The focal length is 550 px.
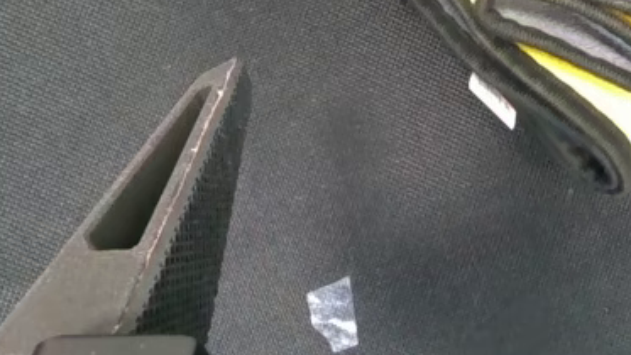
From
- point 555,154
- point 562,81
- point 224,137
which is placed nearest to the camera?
point 224,137

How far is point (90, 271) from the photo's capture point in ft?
0.247

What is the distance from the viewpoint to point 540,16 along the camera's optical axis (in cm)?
15.1

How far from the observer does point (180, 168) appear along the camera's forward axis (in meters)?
0.089

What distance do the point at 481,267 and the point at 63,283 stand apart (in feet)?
0.539

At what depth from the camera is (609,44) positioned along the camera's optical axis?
0.144m

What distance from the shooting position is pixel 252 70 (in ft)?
0.659

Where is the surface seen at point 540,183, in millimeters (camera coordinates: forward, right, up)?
(206, 88, -2)

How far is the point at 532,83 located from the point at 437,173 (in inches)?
2.19

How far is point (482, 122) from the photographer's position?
20.4cm

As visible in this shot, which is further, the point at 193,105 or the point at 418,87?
the point at 418,87

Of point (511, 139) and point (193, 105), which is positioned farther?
point (511, 139)

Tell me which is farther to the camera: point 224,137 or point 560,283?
point 560,283

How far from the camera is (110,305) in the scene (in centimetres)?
7.1

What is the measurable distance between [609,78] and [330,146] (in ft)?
0.320

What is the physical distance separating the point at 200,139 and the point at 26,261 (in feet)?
0.457

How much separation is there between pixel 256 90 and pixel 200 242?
0.120 meters

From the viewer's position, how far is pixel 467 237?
206mm

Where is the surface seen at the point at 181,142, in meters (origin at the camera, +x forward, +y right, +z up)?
(0.096, -0.022, 0.006)

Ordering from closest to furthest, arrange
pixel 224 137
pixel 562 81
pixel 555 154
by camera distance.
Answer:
pixel 224 137 < pixel 562 81 < pixel 555 154

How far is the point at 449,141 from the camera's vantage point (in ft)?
0.670

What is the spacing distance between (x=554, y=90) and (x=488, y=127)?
0.158 feet

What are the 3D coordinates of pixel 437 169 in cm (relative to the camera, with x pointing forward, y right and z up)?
(20.4, 4.6, 0.3)
